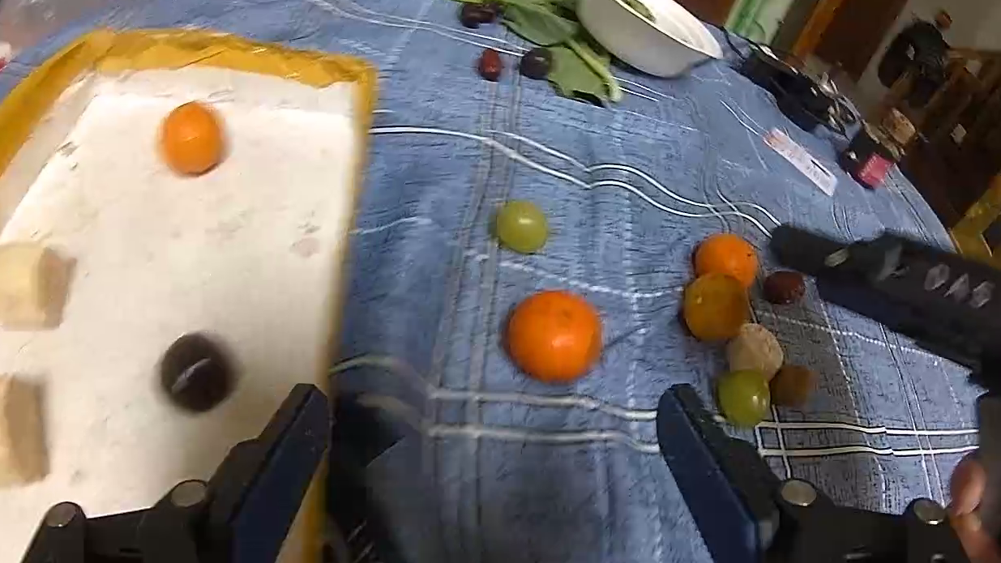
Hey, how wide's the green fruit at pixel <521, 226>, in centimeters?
approximately 2.7 cm
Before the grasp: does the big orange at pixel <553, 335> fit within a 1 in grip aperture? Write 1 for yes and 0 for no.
0
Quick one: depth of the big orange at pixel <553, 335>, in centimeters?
approximately 17.8 cm
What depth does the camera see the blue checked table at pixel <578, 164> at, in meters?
approximately 0.288 m
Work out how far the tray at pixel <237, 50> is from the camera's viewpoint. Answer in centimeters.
approximately 22.7 cm
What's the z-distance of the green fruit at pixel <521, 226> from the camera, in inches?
approximately 8.9 in
